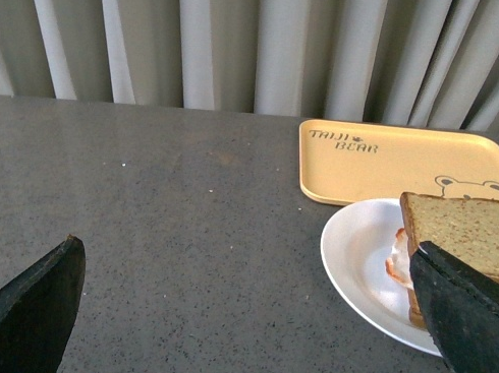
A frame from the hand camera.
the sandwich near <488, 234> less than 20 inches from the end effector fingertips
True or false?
true
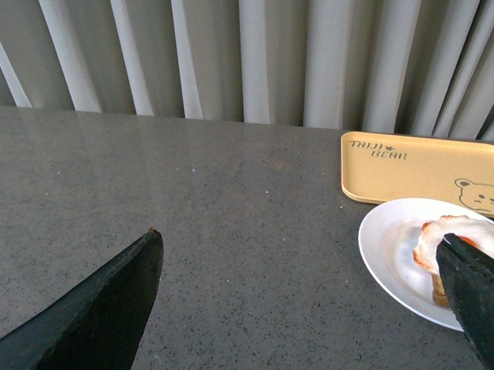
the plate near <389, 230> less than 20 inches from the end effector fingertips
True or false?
true
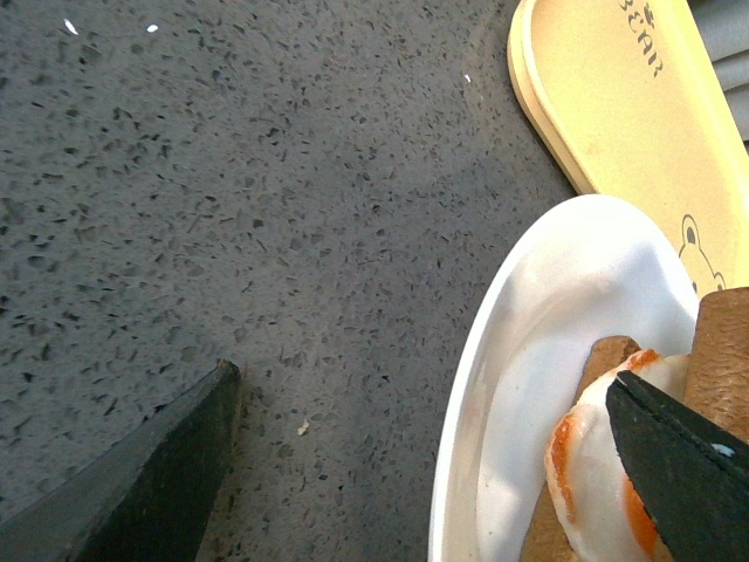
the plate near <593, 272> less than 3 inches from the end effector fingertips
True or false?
false
